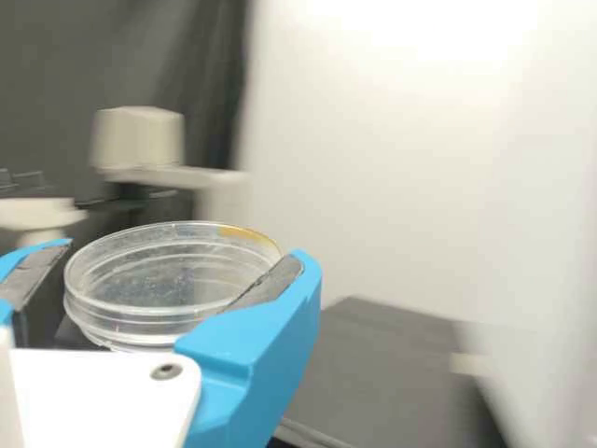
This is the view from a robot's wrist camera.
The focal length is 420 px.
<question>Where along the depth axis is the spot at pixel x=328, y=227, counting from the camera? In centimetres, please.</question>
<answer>124.3 cm.</answer>
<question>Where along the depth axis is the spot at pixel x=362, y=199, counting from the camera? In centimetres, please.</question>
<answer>120.5 cm.</answer>
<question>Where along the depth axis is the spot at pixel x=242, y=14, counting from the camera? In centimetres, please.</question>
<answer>134.8 cm.</answer>
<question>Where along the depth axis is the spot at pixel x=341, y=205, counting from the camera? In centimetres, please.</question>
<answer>122.8 cm.</answer>
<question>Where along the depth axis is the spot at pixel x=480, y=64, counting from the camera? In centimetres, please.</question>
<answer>107.2 cm.</answer>
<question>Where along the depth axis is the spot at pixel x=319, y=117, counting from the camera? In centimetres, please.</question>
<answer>126.0 cm.</answer>
